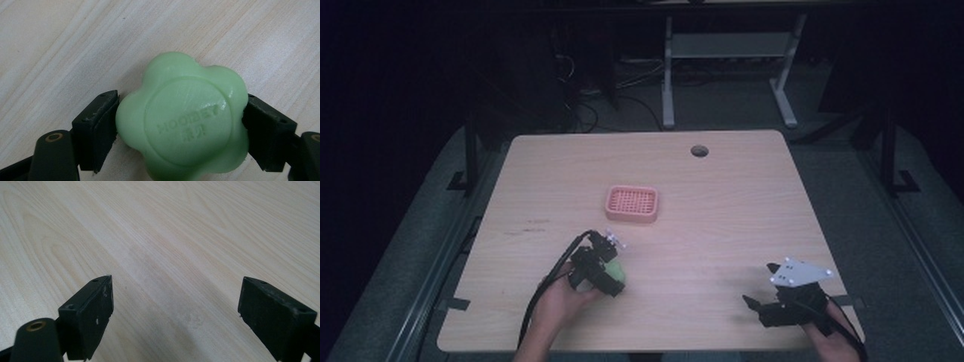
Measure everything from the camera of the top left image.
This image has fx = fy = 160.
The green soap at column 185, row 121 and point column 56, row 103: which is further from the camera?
point column 56, row 103
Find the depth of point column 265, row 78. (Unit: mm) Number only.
108
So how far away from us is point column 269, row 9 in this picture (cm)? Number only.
10.9
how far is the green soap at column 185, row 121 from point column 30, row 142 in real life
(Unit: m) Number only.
0.104
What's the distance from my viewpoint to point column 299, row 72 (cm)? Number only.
10.9
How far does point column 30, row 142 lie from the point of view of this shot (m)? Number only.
0.104
